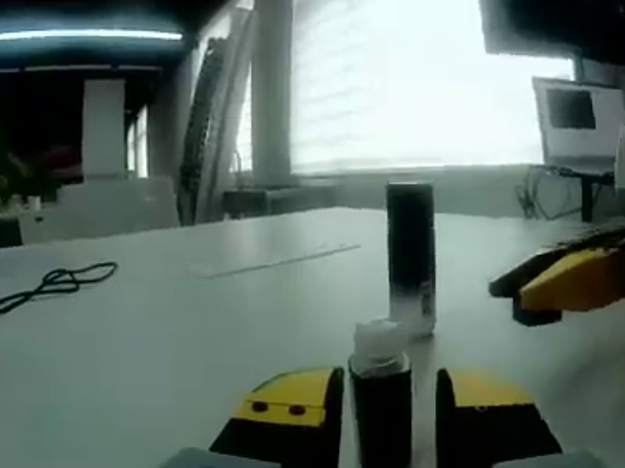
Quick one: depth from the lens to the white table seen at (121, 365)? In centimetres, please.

26.6 centimeters

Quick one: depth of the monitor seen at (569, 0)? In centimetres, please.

63.6 centimeters

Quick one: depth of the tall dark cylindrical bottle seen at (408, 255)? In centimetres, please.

26.9 centimeters

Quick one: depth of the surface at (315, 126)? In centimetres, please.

210.0 centimeters

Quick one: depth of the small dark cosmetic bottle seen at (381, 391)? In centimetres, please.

12.9 centimeters

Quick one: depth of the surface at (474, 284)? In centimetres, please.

39.1 centimeters

